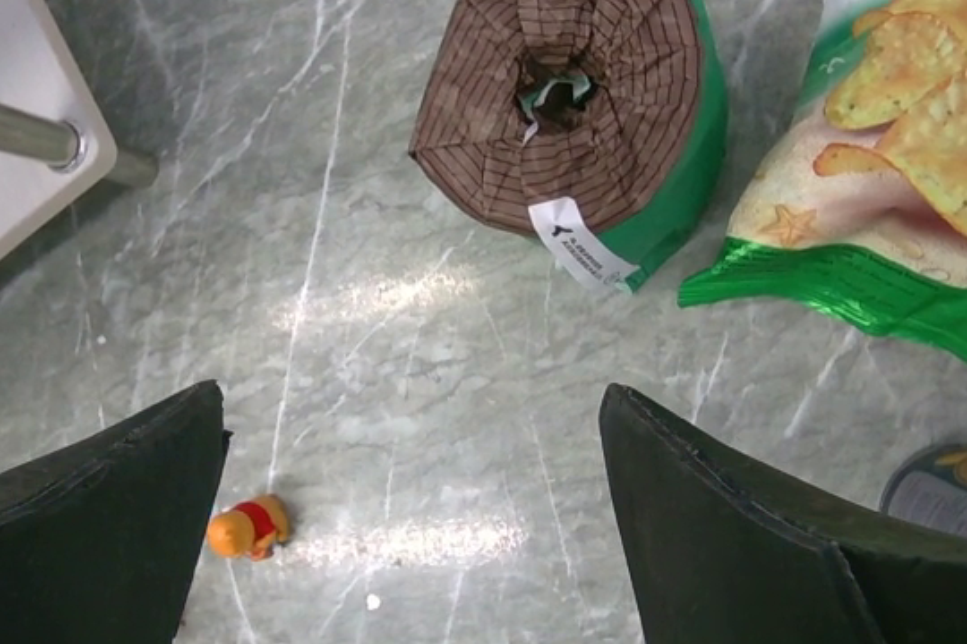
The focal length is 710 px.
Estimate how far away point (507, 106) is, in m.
0.27
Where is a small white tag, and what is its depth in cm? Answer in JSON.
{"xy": [556, 219], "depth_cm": 26.7}
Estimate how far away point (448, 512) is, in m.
0.40
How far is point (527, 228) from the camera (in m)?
0.28
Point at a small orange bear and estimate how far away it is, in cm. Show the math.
Location: (246, 532)
Opposite edges: (214, 550), (286, 514)
Apparent size = √((286 - 214)² + (550 - 514)²) = 80 px
Actual size ≈ 4.6 cm
Distance from the camera = focal length × actual size / apparent size = 710 × 4.6 / 80 = 40.8 cm
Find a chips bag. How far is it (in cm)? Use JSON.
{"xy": [862, 220], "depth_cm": 26.6}
